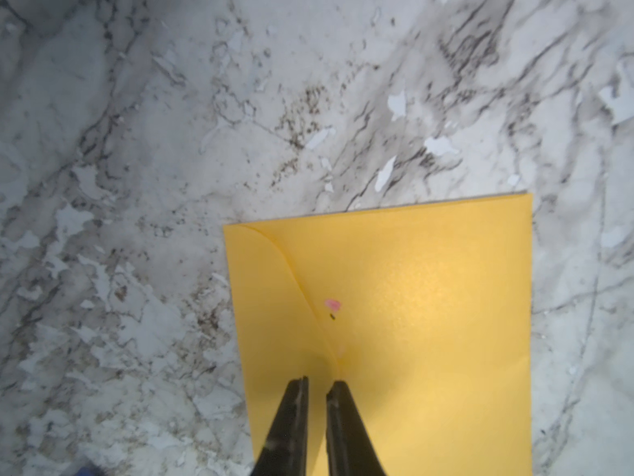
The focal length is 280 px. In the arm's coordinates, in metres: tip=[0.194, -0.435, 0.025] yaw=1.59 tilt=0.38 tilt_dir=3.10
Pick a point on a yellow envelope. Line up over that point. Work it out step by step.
Yellow envelope: pixel (406, 325)
Spot straight below the gripper: (313, 379)
Offset right in the picture ≈ 0.033 m
Offset up in the picture ≈ 0.020 m
Picture right, in the arm's axes = (cos(yaw), sin(yaw)) = (cos(1.59), sin(1.59)) = (-0.019, 1.000)
Picture up, in the arm's axes = (-sin(yaw), cos(yaw)) = (-1.000, -0.019)
Move = offset right × picture right + offset up × picture up = 0.033 × (-0.019, 1.000) + 0.020 × (-1.000, -0.019) = (-0.021, 0.033) m
New position = tip + move = (0.194, -0.435) + (-0.021, 0.033) = (0.173, -0.402) m
Distance to move = √((-0.021)² + 0.033²) = 0.039 m
Lined up already (within 0.02 m)? 0.039 ≥ 0.02, so no
